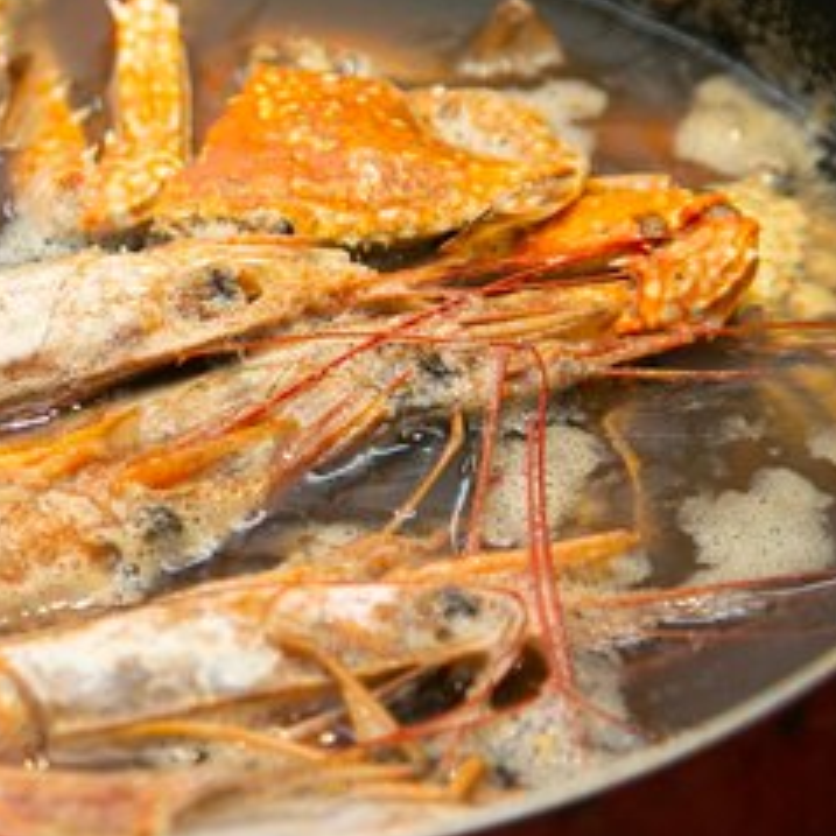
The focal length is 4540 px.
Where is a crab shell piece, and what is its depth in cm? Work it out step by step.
Position in the image: (369, 162)
Endpoints: (166, 187), (582, 159)
Apparent span = sqrt((582 - 166)**2 + (187 - 159)**2) = 417 px
Actual span ~ 5.7 cm
Depth = focal length * actual span / apparent span = 4540 * 5.7 / 417 = 62.1 cm
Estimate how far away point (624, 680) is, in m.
0.539
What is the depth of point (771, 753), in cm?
48.6
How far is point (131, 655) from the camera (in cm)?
53.0
